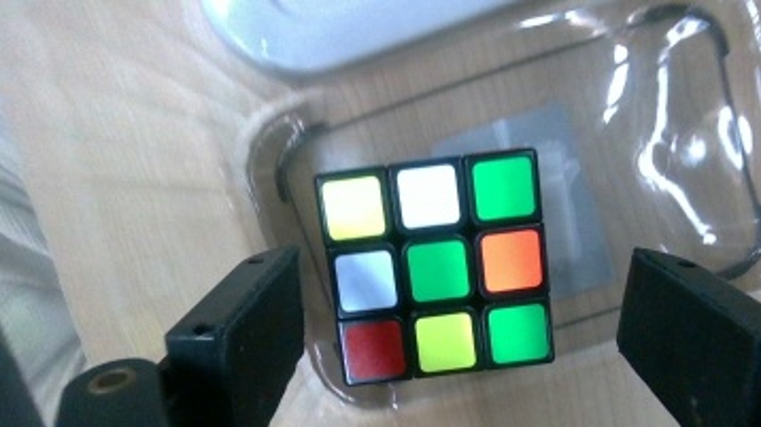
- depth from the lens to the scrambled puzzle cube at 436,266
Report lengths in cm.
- Maybe 11.5 cm.
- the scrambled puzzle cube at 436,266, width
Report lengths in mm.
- About 52 mm across.
